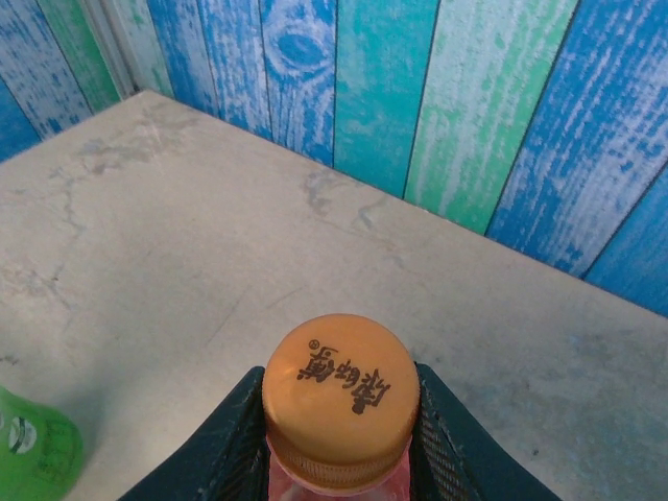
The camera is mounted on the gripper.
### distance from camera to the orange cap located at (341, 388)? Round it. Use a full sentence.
The estimated depth of the orange cap located at (341, 388) from the camera is 7 cm.

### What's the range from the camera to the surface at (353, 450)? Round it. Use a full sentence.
The photo places the surface at (353, 450) at a depth of 7 cm.

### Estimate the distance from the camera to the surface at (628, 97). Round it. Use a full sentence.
The distance from the camera to the surface at (628, 97) is 27 cm.

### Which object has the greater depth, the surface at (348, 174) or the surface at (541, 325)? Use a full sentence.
Of the surface at (348, 174) and the surface at (541, 325), the more remote from the camera is the surface at (348, 174).

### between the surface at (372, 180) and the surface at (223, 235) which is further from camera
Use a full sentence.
Measured from the camera, the farther of the surface at (372, 180) and the surface at (223, 235) is the surface at (372, 180).

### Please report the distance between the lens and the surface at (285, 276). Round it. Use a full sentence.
The estimated depth of the surface at (285, 276) from the camera is 36 cm.

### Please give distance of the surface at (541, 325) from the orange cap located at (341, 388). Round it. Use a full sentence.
The vector from the surface at (541, 325) to the orange cap located at (341, 388) has a length of 31 cm.

